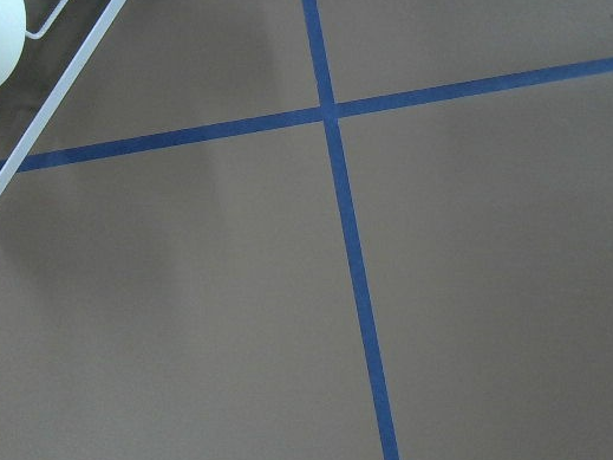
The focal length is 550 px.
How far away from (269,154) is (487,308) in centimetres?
17.6

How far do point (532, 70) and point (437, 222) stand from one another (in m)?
0.12

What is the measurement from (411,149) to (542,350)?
158mm

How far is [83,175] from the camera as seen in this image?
14.27 inches

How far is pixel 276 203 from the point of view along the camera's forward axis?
362mm

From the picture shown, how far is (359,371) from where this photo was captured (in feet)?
1.18

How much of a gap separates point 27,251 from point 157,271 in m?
0.08

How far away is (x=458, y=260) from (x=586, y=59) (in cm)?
16.3

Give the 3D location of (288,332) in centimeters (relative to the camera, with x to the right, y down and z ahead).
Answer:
(-1.1, 6.7, 36.0)

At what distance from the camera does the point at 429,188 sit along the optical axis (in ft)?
1.19

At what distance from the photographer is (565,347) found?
0.36 metres

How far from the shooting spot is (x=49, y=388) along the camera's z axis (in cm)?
35.9

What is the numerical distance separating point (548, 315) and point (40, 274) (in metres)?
0.33

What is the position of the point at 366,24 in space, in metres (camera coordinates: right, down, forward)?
(0.041, -0.139, 0.366)

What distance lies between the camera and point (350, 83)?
1.197 feet

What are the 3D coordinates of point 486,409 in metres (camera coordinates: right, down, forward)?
(0.117, 0.117, 0.359)

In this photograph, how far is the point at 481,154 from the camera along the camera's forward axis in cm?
36.4

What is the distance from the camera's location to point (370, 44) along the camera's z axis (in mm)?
365
